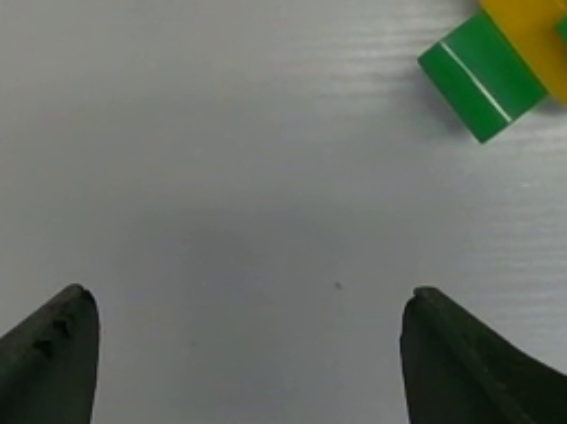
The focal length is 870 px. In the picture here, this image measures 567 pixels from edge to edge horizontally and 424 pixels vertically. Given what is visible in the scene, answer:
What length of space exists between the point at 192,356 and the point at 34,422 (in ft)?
0.683

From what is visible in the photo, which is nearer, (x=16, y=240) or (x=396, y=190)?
(x=396, y=190)

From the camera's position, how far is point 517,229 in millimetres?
292

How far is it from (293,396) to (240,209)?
0.069 meters

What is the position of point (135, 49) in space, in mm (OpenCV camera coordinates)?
(-52, -58, 302)

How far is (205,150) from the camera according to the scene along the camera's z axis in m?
0.303

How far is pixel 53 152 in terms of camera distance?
1.018 ft

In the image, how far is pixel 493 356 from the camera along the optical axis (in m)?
0.109

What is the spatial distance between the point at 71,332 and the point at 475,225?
0.193m

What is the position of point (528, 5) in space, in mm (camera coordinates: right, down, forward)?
(69, -59, 243)

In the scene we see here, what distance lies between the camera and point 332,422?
30.8 cm

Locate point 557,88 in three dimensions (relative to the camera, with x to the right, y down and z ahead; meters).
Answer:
(0.079, -0.036, 0.249)

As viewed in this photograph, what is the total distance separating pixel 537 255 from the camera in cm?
29.2

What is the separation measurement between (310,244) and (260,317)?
0.032 m

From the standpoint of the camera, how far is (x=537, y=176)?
289 millimetres

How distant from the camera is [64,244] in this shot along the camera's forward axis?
314mm

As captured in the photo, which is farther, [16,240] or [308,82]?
[16,240]

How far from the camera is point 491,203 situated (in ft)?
0.959

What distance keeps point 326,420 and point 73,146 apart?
133 millimetres
